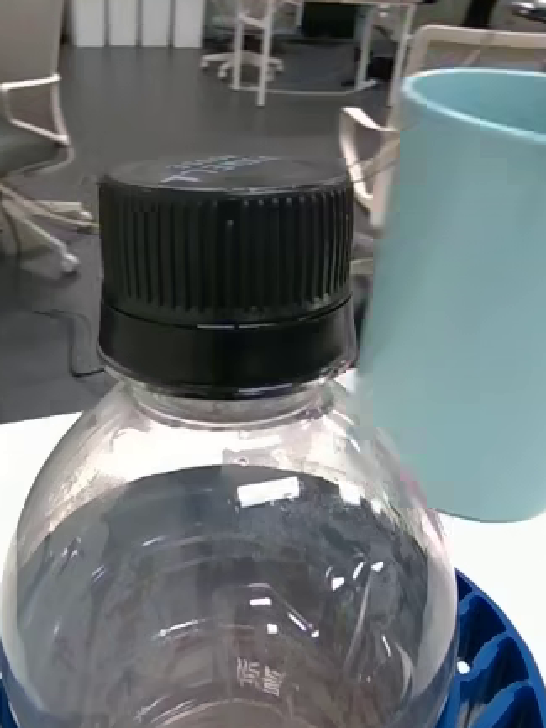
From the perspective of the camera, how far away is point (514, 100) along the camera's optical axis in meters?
0.403

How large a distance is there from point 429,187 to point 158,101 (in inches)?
181.05

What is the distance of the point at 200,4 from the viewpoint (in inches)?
232.84

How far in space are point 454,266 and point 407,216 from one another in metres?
0.037

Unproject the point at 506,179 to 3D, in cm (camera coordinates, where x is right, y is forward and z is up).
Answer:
(10.0, 28.7, 8.0)

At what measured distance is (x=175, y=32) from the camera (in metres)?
5.977

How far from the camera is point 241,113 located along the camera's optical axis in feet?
14.206

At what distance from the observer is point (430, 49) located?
5.624ft

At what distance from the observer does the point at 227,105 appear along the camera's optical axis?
4.514 metres

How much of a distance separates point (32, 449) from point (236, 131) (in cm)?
388.0

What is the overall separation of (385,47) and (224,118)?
2212 millimetres

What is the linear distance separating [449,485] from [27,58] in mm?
2205

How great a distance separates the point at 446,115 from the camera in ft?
0.969

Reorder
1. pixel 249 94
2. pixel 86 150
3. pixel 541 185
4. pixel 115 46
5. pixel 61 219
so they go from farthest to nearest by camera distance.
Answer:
pixel 115 46 → pixel 249 94 → pixel 86 150 → pixel 61 219 → pixel 541 185

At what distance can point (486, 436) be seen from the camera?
1.182 ft

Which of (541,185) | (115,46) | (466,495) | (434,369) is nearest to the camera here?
(541,185)

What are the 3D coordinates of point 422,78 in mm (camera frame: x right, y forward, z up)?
(82, 365, 158)

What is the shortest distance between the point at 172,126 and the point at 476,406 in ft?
13.065

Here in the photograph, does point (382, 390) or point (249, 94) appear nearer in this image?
point (382, 390)

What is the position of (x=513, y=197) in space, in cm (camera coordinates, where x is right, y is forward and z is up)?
(10.4, 28.9, 7.2)

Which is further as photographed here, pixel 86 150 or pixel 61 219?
pixel 86 150

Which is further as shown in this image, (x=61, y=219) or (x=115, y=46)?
(x=115, y=46)

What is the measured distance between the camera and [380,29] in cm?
549.7
